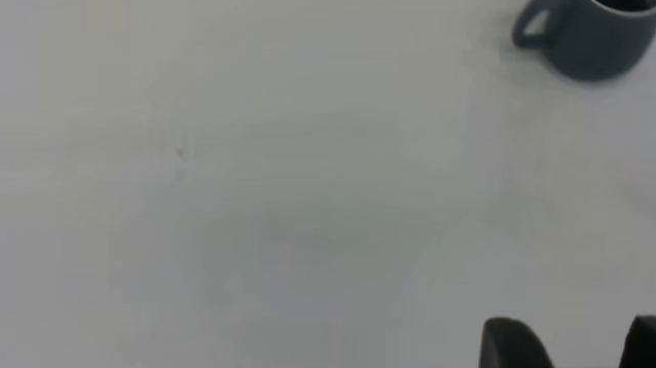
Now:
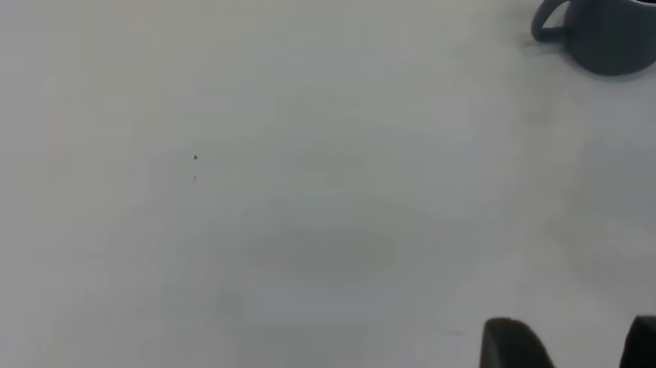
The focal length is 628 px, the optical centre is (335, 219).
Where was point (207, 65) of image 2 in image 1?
[196, 70]
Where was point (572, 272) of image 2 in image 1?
[551, 272]
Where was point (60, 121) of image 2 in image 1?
[52, 127]
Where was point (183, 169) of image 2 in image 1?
[174, 173]
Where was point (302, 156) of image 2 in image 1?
[291, 160]
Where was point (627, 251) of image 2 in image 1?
[604, 251]
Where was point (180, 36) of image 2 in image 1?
[170, 42]
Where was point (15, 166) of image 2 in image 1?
[9, 170]
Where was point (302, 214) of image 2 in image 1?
[291, 217]
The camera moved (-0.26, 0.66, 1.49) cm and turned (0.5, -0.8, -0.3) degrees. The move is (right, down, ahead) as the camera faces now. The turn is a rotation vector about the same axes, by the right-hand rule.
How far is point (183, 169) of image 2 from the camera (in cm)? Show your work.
In image 1: (174, 173)
Lens distortion: small
With the camera's turn undone = (174, 173) rotated by (-0.5, 0.8, 0.3) degrees = (184, 178)
Parallax in y = 178 - 169 = 9 px, too small to triangulate
Depth ≈ 54.0 cm
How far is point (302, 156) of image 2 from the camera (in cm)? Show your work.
In image 1: (291, 160)
Lens distortion: small
With the camera's turn undone = (291, 160) rotated by (-0.5, 0.8, 0.3) degrees = (300, 165)
Parallax in y = 165 - 156 = 9 px, too small to triangulate
Depth ≈ 54.3 cm
